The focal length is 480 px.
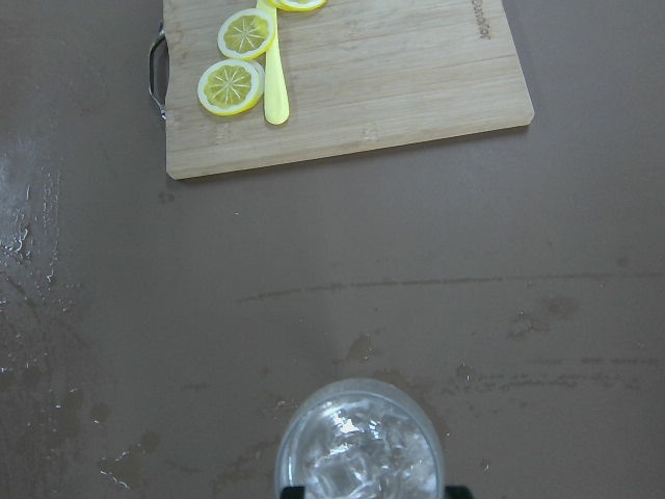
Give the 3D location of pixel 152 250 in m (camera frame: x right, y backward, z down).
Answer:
(-0.162, -0.427, 0.002)

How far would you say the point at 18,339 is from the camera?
0.41m

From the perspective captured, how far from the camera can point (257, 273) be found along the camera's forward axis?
0.41 metres

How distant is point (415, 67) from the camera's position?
17.34 inches

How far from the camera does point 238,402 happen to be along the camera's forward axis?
1.250ft

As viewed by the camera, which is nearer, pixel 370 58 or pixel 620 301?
pixel 620 301

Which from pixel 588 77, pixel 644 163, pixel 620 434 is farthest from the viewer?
pixel 588 77

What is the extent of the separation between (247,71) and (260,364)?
0.866ft

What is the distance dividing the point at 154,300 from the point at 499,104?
34.5 centimetres

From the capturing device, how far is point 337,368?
15.03 inches

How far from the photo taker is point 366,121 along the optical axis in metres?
0.43

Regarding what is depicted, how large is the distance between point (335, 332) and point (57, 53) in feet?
1.36

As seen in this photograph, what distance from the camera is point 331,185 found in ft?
1.41

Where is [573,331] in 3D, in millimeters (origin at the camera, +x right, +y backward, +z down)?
(186, -374, 65)

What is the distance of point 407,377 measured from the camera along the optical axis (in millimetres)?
375

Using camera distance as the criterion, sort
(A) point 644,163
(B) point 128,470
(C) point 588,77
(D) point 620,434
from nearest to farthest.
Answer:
(D) point 620,434 → (B) point 128,470 → (A) point 644,163 → (C) point 588,77

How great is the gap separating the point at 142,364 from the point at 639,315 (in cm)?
39.9

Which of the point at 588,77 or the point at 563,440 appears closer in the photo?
the point at 563,440

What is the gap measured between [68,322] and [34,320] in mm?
31

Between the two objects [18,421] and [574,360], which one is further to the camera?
[18,421]

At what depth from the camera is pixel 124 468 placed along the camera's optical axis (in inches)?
14.72

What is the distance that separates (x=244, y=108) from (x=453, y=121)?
187mm

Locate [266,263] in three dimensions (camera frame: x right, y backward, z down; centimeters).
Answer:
(-5.8, -41.3, 1.3)
